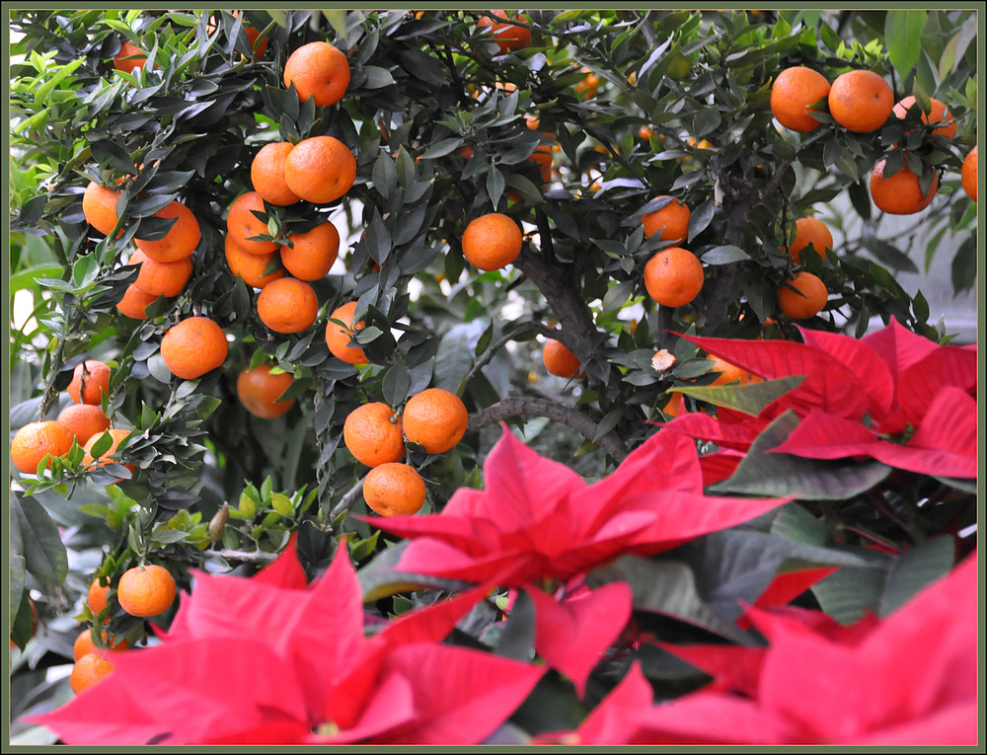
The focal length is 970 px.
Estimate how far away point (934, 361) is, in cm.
54.7
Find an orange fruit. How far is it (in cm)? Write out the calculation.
Position in the image: (320, 169)
Edges: (284, 173), (355, 166)
Apparent span = sqrt((355 - 284)^2 + (173 - 166)^2) = 71 px
Actual span ≈ 6.0 cm
Distance from the camera = focal length * actual span / apparent span = 970 * 6.0 / 71 = 82.0 cm
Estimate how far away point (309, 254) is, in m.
0.875
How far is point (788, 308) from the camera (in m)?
0.975
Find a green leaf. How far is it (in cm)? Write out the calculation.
Position in the image: (798, 471)
Edges: (710, 487), (885, 477)
Apparent span = sqrt((885 - 710)^2 + (487 - 477)^2) = 175 px
Actual span ≈ 9.3 cm
Distance from the camera = focal length * actual span / apparent span = 970 * 9.3 / 175 = 51.5 cm
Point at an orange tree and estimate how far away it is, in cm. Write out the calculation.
Position in the image: (404, 252)
Edges: (17, 348), (970, 127)
Apparent span = sqrt((970 - 17)^2 + (348 - 127)^2) = 978 px
Actual span ≈ 95.1 cm
Distance from the camera = focal length * actual span / apparent span = 970 * 95.1 / 978 = 94.3 cm
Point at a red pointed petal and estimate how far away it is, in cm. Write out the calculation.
Position in the image: (458, 692)
Edges: (377, 737), (537, 682)
Apparent span = sqrt((537 - 377)^2 + (737 - 682)^2) = 169 px
Actual span ≈ 7.5 cm
Distance from the camera = focal length * actual span / apparent span = 970 * 7.5 / 169 = 43.0 cm
